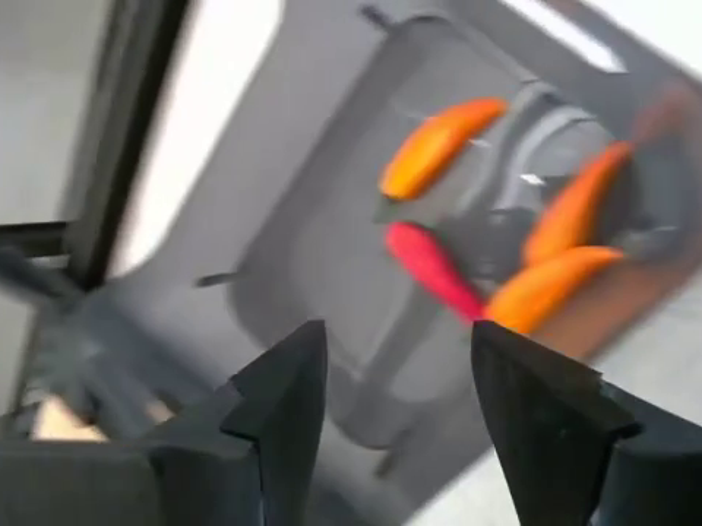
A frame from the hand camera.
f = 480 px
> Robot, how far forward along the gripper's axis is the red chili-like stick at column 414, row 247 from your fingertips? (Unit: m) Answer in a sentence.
The forward distance from the fingertips along the gripper's axis to the red chili-like stick at column 414, row 247 is 0.094 metres.
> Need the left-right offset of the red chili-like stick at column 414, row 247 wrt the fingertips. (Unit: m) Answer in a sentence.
For the fingers to line up with the red chili-like stick at column 414, row 247, the hand should shift 0.013 metres right.
